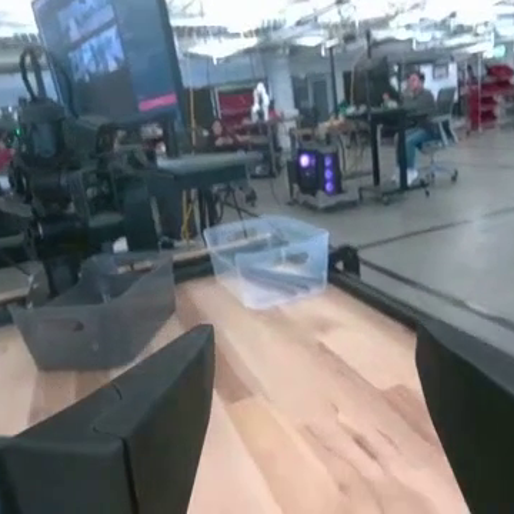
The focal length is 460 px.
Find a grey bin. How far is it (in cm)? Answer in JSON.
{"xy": [87, 330], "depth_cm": 51.1}
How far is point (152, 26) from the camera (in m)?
0.997
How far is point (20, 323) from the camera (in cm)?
51.6
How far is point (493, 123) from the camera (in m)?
5.211
